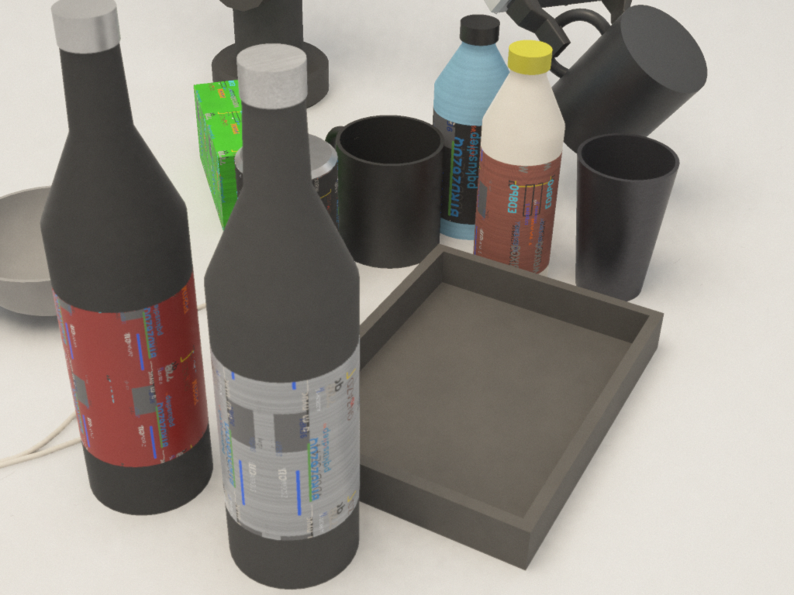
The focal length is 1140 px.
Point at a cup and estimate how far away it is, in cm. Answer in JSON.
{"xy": [620, 210], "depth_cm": 80.9}
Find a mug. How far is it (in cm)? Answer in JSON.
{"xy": [387, 194], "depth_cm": 85.9}
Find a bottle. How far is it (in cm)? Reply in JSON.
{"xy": [123, 284], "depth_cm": 58.3}
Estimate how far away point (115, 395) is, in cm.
62.5
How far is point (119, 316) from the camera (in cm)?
59.4
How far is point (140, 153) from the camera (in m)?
0.57
